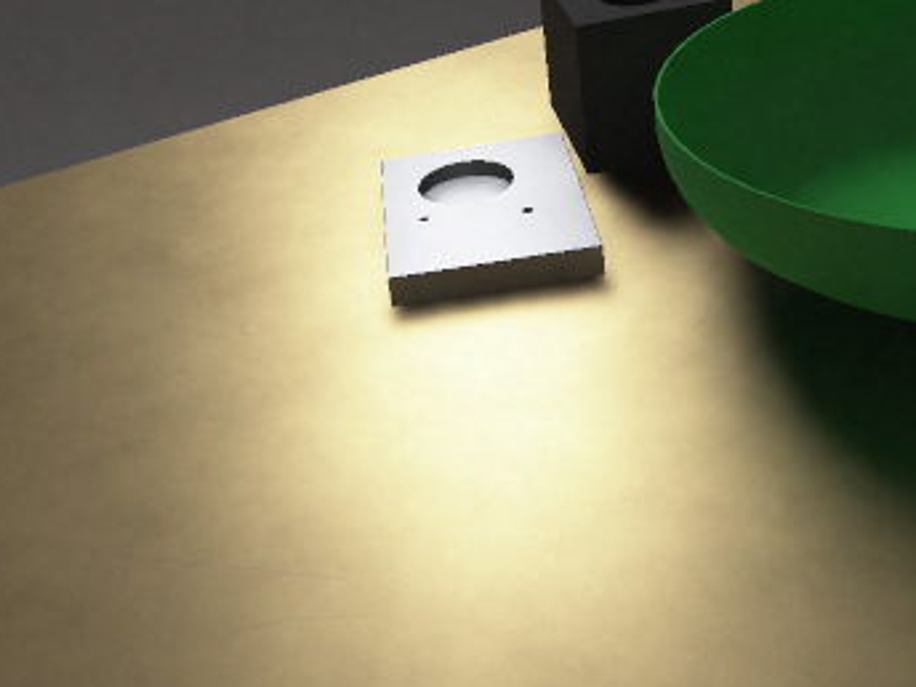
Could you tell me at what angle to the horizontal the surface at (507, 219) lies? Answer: 0°
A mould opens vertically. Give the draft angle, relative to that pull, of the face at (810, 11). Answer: 7°
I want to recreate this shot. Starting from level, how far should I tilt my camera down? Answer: 34°
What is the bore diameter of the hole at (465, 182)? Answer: 5 cm
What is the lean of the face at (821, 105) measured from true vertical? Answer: 54°
